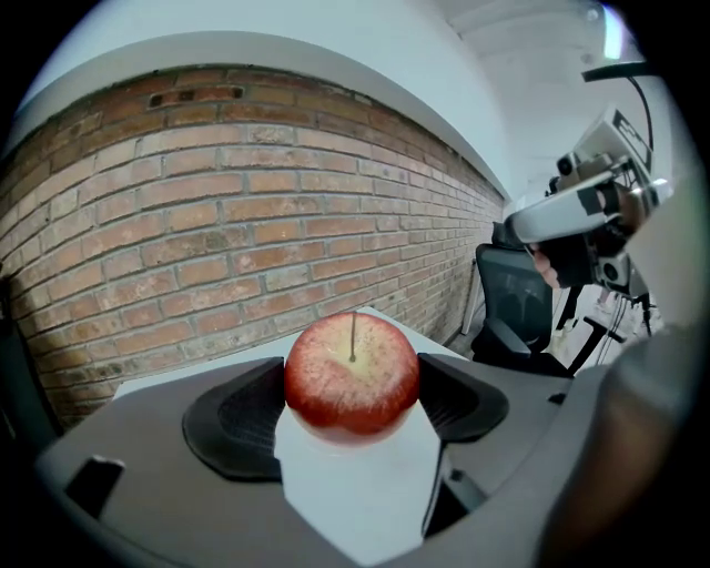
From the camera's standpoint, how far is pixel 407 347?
2.99 inches

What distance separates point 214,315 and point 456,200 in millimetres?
1182

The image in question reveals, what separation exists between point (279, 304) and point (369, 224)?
349 millimetres

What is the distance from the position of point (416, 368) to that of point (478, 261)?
937 millimetres

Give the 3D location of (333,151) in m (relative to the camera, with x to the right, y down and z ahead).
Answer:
(-0.052, -0.342, 0.375)

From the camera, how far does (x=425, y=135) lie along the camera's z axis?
559 millimetres

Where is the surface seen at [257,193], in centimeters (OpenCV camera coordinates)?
(-20.4, -18.8, 30.7)

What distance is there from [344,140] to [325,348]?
0.52 m

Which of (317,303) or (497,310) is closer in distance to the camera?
(317,303)

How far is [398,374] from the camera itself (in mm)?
64

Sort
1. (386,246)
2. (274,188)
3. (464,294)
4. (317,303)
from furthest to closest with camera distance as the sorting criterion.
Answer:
1. (464,294)
2. (386,246)
3. (317,303)
4. (274,188)

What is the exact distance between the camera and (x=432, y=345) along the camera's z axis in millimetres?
360

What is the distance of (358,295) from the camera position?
0.54 meters

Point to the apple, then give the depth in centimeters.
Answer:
(351,373), 6.1 centimeters

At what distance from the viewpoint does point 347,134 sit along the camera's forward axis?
38.0 centimetres

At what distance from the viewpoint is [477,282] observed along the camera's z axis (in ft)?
4.04

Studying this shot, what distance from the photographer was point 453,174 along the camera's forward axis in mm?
756

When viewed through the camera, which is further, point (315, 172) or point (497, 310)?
point (497, 310)
